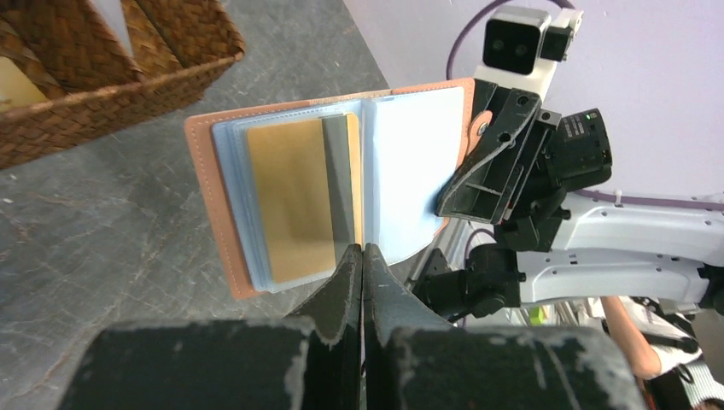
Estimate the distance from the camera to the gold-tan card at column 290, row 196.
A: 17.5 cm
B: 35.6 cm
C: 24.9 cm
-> A
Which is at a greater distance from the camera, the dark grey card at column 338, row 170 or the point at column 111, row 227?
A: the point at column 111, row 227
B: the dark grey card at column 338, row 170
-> A
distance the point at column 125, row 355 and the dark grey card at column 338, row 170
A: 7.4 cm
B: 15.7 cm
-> B
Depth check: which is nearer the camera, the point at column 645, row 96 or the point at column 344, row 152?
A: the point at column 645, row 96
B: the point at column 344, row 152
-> B
